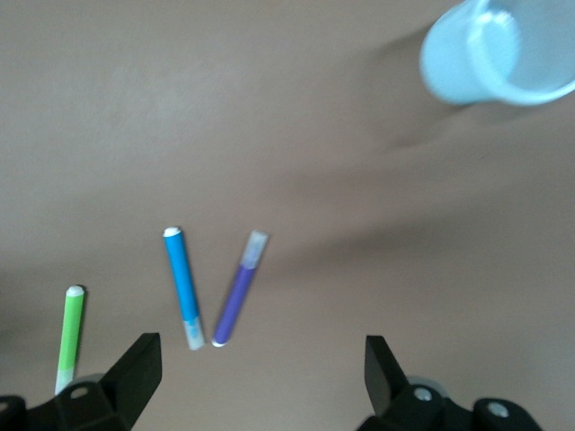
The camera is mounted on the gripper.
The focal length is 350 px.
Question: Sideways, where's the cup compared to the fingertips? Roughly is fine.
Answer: Something like 199 millimetres right.

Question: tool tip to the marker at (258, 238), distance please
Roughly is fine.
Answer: 181 millimetres from the fingertips.

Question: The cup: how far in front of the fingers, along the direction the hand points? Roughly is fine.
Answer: Roughly 154 millimetres.

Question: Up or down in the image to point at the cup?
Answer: Go up to aim at the cup.

